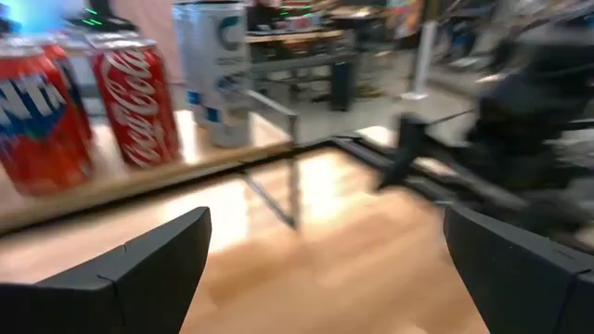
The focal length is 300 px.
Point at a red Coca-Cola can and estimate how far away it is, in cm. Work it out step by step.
Position in the image: (126, 60)
Opposite edges: (122, 40), (148, 166)
Size in the image = √((148 − 122)² + (166 − 40)²) = 129 px
True size ≈ 12.1 cm
Depth = focal length × true size ÷ size in the image = 300 × 12.1 ÷ 129 = 28.1 cm
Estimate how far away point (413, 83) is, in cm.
395.4
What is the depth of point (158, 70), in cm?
28.6
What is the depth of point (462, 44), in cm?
447.5
